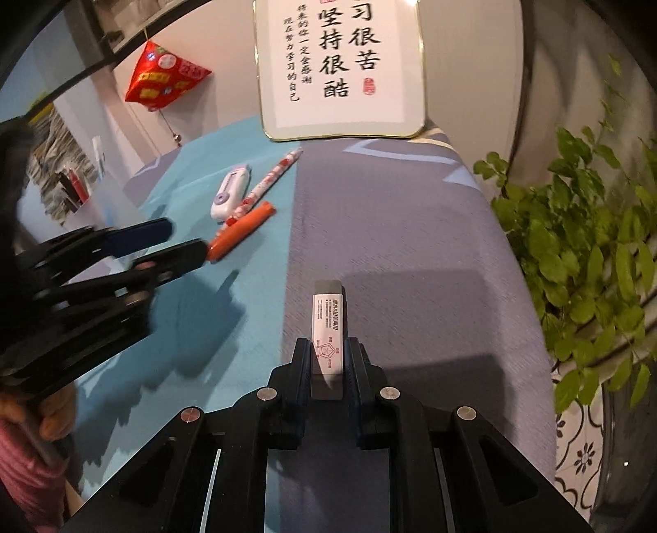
Does the gap between the lens and the white eraser at pixel (327, 324) exceed 80mm?
yes

Is the distance from the camera to the point at (136, 147) smaller than the distance from the camera to the orange pen at pixel (242, 232)?
no

